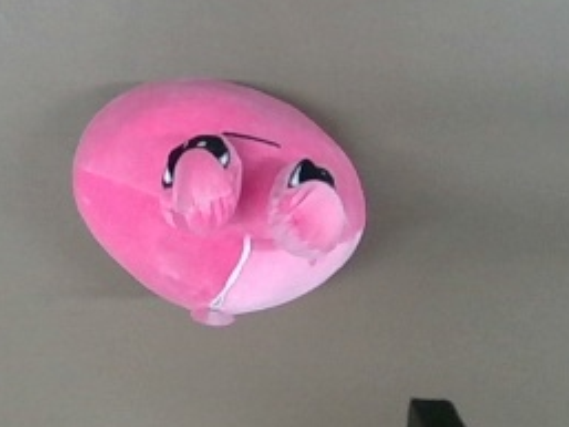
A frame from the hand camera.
1. What's the distance between the surface at x=284, y=328 and the surface at x=213, y=259?
Looks like 6.8 inches.
2. If you stretched a string from the surface at x=390, y=231 straight to the surface at x=94, y=23, how long would it be?
~10.5 inches
3. What's the depth of the surface at x=45, y=49 in this frame?
Around 23.6 inches.
4. Which has more distance from the camera: the surface at x=242, y=217 or the surface at x=390, y=231?
The surface at x=390, y=231 is the farther one.
5. How far into the scene is the surface at x=94, y=23, counting from the camera?
Roughly 23.6 inches from the viewpoint.
